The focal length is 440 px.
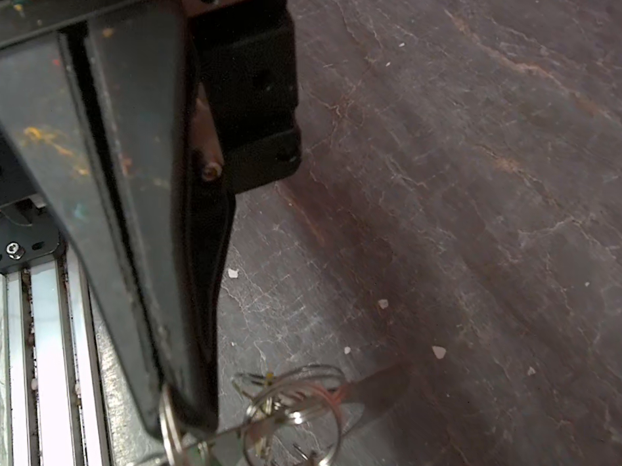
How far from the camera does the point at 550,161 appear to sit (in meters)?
0.401

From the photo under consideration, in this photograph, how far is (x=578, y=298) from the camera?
0.343m

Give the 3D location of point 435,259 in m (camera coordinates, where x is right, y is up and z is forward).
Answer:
(0.092, -0.020, 0.353)

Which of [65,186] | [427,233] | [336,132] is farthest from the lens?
[336,132]

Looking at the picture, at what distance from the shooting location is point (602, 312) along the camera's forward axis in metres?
0.339

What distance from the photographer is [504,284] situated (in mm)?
345

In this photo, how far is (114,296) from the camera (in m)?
0.079

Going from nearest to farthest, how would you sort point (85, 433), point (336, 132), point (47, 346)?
1. point (85, 433)
2. point (47, 346)
3. point (336, 132)

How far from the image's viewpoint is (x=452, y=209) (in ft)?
1.231

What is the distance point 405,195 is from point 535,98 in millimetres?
158

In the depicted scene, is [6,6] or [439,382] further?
[439,382]

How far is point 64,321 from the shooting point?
31.7cm

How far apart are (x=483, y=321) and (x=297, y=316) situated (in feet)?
0.432

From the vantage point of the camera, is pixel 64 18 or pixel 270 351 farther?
pixel 270 351

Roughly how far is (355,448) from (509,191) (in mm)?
230

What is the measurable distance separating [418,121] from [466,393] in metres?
0.224

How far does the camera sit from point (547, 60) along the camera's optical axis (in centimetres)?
45.7

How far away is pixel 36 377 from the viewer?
0.300 metres

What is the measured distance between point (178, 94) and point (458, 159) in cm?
34.4

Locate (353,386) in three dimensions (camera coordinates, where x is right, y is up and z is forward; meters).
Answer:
(0.027, -0.097, 0.297)

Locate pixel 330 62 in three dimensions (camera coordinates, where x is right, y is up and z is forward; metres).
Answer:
(0.016, 0.157, 0.452)

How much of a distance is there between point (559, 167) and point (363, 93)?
175mm

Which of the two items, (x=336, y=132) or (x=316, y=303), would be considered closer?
(x=316, y=303)
